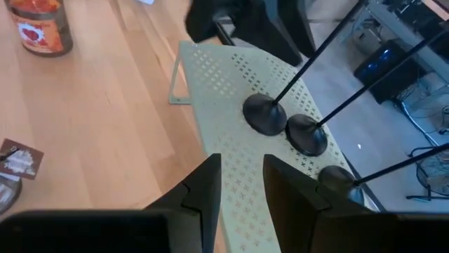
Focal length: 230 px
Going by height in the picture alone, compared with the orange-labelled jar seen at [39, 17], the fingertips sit lower.
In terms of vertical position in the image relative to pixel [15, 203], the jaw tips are further up.
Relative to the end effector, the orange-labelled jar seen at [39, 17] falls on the left.
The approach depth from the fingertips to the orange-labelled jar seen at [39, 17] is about 0.288m.
